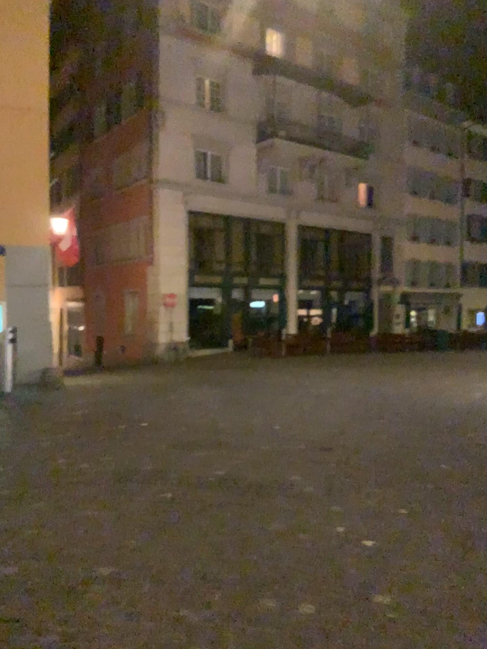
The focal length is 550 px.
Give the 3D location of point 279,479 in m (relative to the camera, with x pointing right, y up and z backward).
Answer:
(0.32, -1.43, -4.83)

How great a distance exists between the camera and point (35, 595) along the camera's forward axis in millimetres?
2980

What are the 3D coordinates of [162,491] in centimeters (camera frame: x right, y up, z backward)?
(-67, -145, -454)

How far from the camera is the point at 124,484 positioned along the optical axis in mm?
4723

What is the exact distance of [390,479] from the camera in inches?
190

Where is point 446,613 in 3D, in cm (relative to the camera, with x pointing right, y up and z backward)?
(107, -155, -286)

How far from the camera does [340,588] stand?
10.1 ft

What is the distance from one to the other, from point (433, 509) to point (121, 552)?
235 cm

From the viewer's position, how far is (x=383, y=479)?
15.8 ft

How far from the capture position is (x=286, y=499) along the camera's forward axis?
4.39m

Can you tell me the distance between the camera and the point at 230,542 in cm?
361

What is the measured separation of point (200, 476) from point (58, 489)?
1210 mm

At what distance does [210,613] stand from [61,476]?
2561 mm

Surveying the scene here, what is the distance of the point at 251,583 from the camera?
3115 mm

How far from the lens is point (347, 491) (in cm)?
455
